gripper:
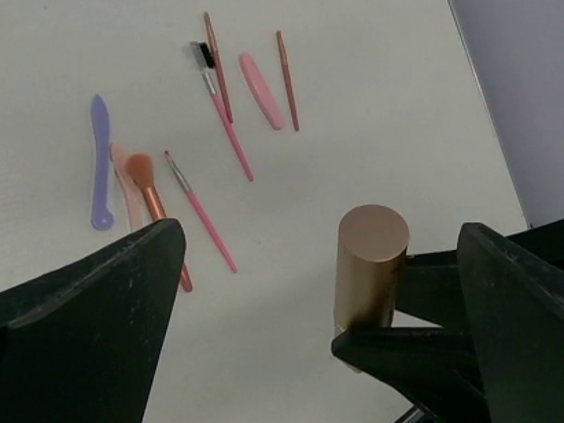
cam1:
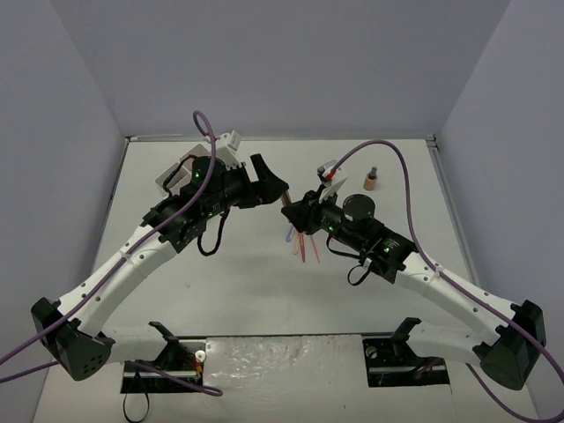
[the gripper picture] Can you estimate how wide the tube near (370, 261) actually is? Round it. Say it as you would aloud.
two centimetres

